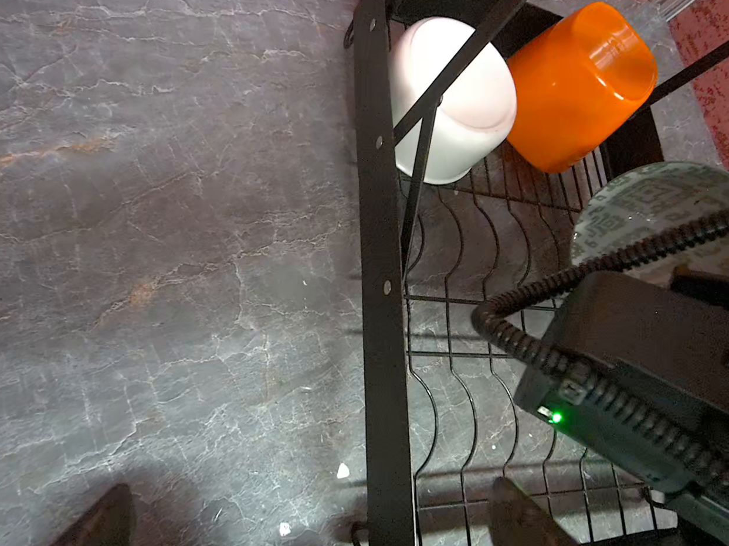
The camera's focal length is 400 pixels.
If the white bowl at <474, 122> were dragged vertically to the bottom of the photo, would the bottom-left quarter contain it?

no

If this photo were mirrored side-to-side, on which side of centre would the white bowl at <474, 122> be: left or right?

left

